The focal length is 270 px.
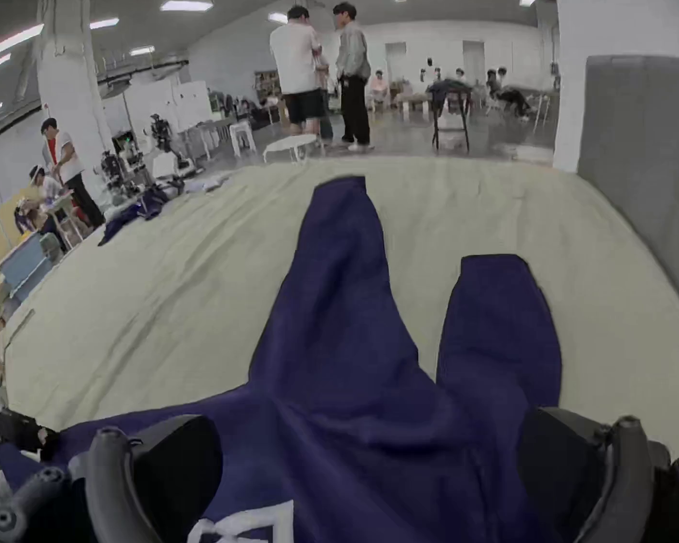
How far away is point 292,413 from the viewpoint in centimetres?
22.3

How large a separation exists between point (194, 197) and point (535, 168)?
43.97 inches

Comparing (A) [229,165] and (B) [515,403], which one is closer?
(B) [515,403]

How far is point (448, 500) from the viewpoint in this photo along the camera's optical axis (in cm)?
14.1

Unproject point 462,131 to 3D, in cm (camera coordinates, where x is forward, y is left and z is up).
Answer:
(242.1, -123.6, 147.6)

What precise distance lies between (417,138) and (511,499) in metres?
3.801

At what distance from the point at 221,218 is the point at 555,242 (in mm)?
696

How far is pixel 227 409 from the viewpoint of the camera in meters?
0.234

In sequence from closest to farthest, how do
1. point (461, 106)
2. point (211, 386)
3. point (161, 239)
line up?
point (211, 386)
point (161, 239)
point (461, 106)

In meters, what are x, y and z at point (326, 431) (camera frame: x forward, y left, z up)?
(0.207, 0.014, -0.135)

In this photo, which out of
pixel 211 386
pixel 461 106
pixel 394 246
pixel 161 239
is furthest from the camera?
pixel 461 106

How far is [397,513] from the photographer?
5.56 inches

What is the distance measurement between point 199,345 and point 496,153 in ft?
10.130

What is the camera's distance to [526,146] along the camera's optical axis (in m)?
2.641

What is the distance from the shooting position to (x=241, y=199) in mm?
717

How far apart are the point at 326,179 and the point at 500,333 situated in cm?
60.0

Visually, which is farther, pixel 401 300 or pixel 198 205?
pixel 198 205

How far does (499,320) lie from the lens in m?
0.254

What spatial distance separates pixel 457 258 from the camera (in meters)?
0.357

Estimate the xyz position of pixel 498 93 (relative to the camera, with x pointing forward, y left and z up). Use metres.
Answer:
(4.778, -3.537, 4.220)

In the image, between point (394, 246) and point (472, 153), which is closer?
point (394, 246)

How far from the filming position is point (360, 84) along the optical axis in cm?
239.1

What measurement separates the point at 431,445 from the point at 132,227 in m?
1.068
